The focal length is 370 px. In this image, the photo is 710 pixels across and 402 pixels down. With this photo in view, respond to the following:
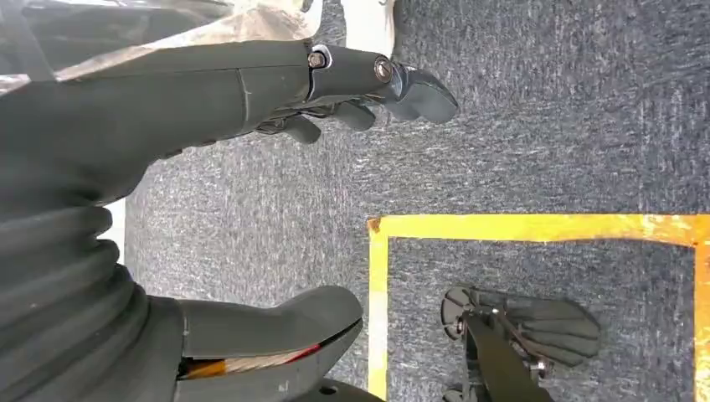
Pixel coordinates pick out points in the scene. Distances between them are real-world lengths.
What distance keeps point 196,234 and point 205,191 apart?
0.132 meters

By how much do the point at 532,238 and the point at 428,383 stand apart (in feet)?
1.027

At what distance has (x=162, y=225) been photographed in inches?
46.28

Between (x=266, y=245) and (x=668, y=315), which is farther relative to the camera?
(x=266, y=245)

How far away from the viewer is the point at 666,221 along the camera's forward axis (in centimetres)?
46.0

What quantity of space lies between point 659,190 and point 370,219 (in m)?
0.446

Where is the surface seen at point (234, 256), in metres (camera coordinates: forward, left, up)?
(0.957, 0.313, -0.140)

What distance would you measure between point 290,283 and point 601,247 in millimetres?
608

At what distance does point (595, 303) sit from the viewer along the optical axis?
498 millimetres

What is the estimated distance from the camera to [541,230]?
1.781 feet

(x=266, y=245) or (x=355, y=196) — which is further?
(x=266, y=245)

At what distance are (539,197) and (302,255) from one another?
497 mm

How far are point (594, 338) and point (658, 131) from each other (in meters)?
0.288

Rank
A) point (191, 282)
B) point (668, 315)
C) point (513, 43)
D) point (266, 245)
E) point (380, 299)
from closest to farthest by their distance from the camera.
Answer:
point (668, 315) → point (513, 43) → point (380, 299) → point (266, 245) → point (191, 282)

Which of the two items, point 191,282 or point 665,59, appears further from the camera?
point 191,282

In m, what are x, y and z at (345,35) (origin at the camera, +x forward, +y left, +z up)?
(0.773, 0.018, 0.358)

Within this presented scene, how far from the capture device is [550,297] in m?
0.531

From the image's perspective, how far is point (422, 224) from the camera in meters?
0.655

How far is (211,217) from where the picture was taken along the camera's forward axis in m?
1.023

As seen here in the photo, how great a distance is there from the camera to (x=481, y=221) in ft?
1.950

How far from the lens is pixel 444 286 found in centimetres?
62.7

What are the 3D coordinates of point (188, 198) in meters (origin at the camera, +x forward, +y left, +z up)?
(1.093, 0.497, 0.016)

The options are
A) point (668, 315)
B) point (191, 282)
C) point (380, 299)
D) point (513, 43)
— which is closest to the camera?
point (668, 315)
